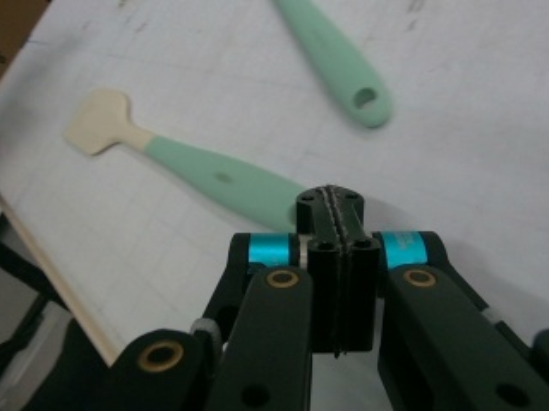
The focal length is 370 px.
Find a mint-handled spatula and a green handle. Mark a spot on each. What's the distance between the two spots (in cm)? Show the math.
Mint-handled spatula: pixel (244, 187), depth ≈ 13.9 cm
Green handle: pixel (350, 77), depth ≈ 12.9 cm
Offset in the image plane ≈ 5.3 cm
Depth offset = 13.9 − 12.9 = 1.0 cm
Total distance = √(offset in the image plane² + depth offset²) = √(5.3² + 1.0²) = 5.4 cm
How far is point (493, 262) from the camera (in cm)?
8.7
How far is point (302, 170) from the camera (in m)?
0.128
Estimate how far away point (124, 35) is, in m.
0.253
